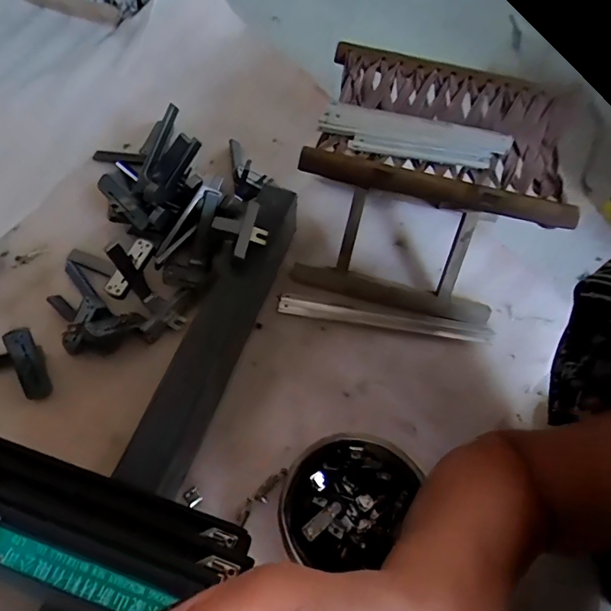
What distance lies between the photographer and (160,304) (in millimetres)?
738

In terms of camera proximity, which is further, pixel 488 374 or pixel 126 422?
pixel 488 374

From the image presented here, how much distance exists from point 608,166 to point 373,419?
0.687 meters

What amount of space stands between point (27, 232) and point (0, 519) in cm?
59.0

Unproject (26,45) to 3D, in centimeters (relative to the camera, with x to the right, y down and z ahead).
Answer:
(-61.0, -57.0, 103.5)

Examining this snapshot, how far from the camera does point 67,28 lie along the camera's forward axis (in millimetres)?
998

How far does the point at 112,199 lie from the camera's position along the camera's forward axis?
0.742m

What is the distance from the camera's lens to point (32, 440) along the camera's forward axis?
63.7cm

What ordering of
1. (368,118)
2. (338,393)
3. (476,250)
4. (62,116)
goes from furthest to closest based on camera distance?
1. (62,116)
2. (476,250)
3. (338,393)
4. (368,118)

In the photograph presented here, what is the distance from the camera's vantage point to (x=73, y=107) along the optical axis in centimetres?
105.8

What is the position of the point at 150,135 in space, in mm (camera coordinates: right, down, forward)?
(-278, -306, 851)

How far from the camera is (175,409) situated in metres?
0.659

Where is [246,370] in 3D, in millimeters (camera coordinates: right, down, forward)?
(-89, 97, 709)

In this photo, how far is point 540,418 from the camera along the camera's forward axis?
0.700 metres

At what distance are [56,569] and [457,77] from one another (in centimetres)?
66.0

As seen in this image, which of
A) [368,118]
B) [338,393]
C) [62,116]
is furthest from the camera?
[62,116]

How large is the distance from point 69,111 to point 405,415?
979 millimetres

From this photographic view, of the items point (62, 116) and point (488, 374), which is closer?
point (488, 374)

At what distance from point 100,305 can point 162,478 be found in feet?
0.824

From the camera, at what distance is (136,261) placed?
2.383 feet

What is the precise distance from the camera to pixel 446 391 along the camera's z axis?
0.700m

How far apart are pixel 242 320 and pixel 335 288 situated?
0.526ft

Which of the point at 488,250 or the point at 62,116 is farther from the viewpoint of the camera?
the point at 62,116
